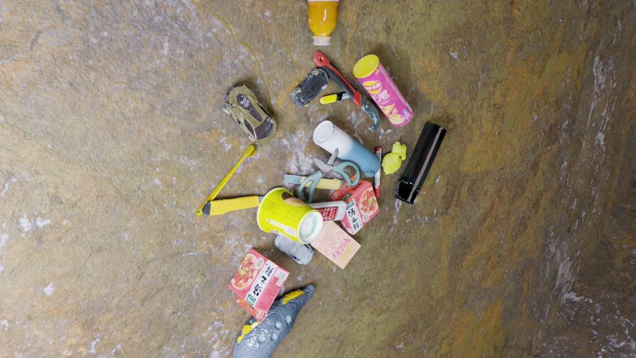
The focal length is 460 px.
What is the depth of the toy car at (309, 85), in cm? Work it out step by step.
Opposite edges: (294, 103), (325, 72)
True size parallel to the image plane ≈ 10.1 cm
Size in pixels = √((325 − 294)² + (103 − 72)²) = 44 px
Distance = focal length × true size ÷ size in pixels = 460 × 10.1 ÷ 44 = 105.6 cm
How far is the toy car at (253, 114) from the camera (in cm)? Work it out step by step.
Opposite edges: (228, 91), (272, 138)
True size parallel to the image plane ≈ 13.7 cm
Size in pixels = √((272 − 228)² + (138 − 91)²) = 64 px
Distance = focal length × true size ÷ size in pixels = 460 × 13.7 ÷ 64 = 98.5 cm
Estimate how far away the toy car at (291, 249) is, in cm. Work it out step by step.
Opposite edges: (273, 243), (312, 256)
True size parallel to the image plane ≈ 10.2 cm
Size in pixels = √((312 − 273)² + (256 − 243)²) = 41 px
Distance = focal length × true size ÷ size in pixels = 460 × 10.2 ÷ 41 = 114.4 cm
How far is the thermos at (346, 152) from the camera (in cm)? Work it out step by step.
Opposite edges: (315, 127), (378, 170)
True size parallel to the image plane ≈ 19.3 cm
Size in pixels = √((378 − 315)² + (170 − 127)²) = 76 px
Distance = focal length × true size ÷ size in pixels = 460 × 19.3 ÷ 76 = 116.8 cm
